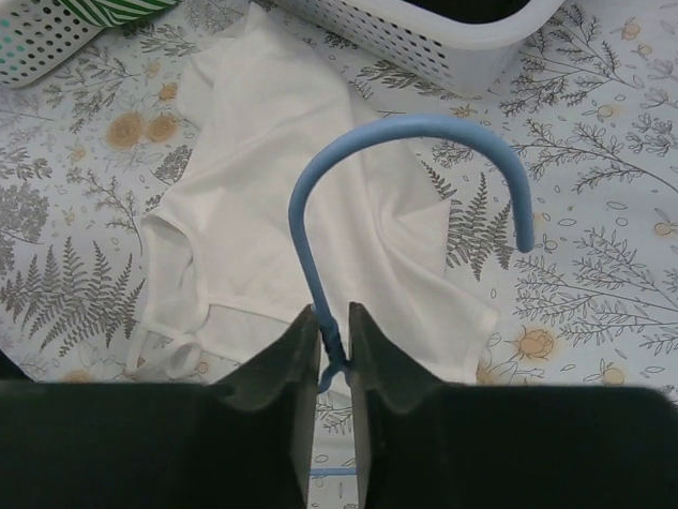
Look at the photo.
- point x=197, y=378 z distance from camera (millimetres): 305
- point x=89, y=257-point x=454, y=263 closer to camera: point x=454, y=263
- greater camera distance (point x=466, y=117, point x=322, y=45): point x=322, y=45
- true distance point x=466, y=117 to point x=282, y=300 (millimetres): 192
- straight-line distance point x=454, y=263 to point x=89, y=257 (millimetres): 305
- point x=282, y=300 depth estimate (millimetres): 307
